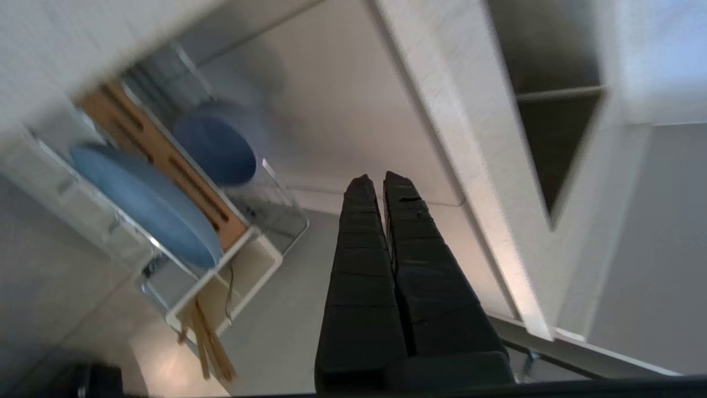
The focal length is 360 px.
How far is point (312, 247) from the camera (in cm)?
55.1
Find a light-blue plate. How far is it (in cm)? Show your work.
Pixel: (121, 174)
Opposite edges: (86, 143), (219, 259)
Size in the image = √((219 − 86)² + (259 − 143)²) = 176 px
Physical size ≈ 16.7 cm
Distance = focal length × physical size / size in the image = 360 × 16.7 / 176 = 34.2 cm
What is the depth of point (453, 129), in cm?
34.2
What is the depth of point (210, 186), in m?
0.440
